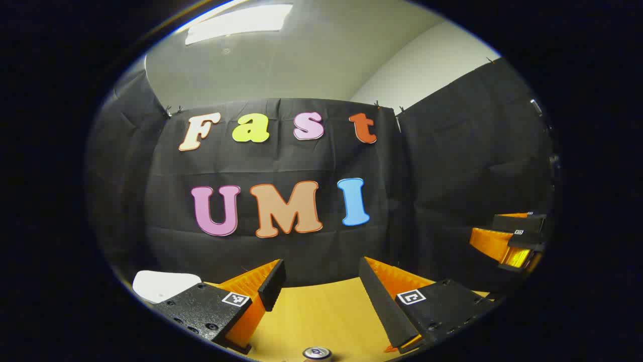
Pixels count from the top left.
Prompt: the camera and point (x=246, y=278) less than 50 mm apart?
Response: no

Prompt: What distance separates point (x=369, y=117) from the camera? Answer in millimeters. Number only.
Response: 961

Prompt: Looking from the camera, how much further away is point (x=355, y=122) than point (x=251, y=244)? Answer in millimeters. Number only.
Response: 248

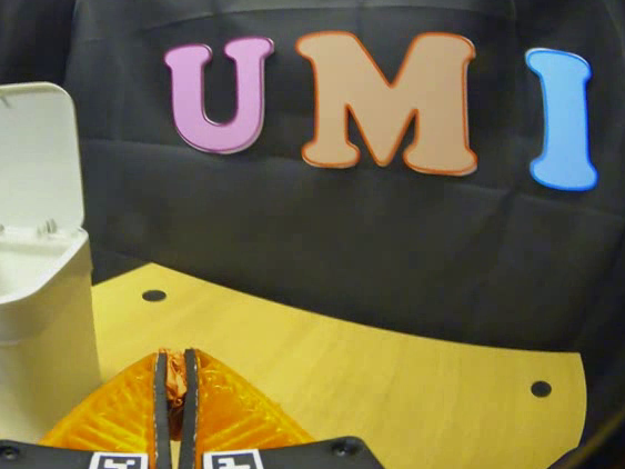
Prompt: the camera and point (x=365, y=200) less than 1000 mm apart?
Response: yes

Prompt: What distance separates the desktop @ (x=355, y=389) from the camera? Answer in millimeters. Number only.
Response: 501

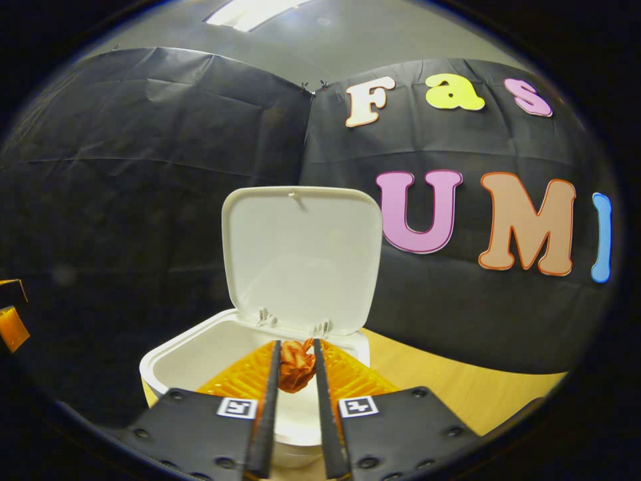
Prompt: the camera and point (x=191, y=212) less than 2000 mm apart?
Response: yes

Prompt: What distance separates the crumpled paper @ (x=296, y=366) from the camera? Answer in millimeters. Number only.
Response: 113

